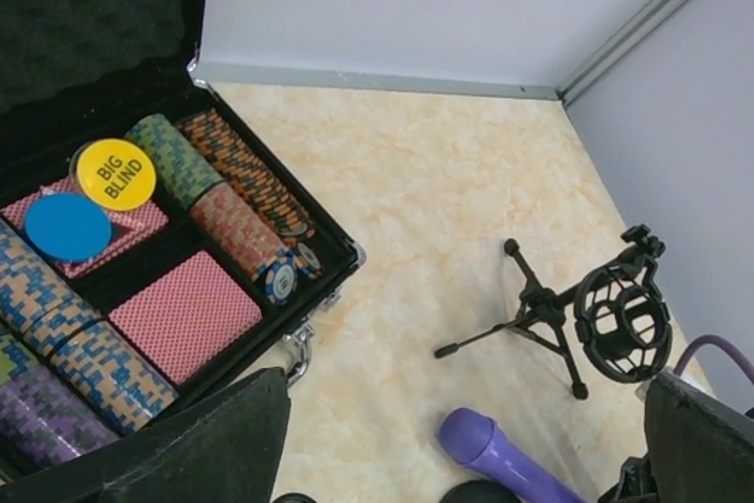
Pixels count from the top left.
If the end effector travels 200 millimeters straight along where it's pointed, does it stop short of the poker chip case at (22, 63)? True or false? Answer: True.
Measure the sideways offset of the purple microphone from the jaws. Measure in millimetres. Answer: Right: 11 millimeters.
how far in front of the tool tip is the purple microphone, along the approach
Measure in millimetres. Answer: 170 millimeters.
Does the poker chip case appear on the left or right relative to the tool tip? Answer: Left.
